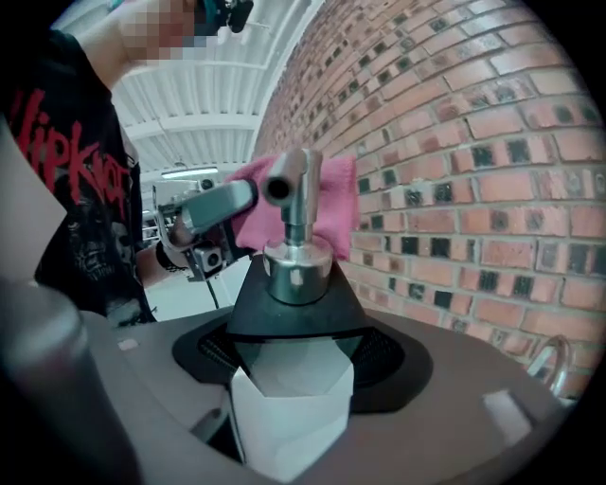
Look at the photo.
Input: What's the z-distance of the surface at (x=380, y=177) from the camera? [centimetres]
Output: About 36.7 centimetres.
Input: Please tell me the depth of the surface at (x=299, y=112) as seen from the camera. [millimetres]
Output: Estimated at 666 millimetres.
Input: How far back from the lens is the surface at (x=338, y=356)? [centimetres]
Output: It's roughly 6.1 centimetres from the lens.
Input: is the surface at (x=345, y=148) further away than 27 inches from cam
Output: no
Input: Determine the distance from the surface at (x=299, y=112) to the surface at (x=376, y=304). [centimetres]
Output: About 101.9 centimetres, straight-line.
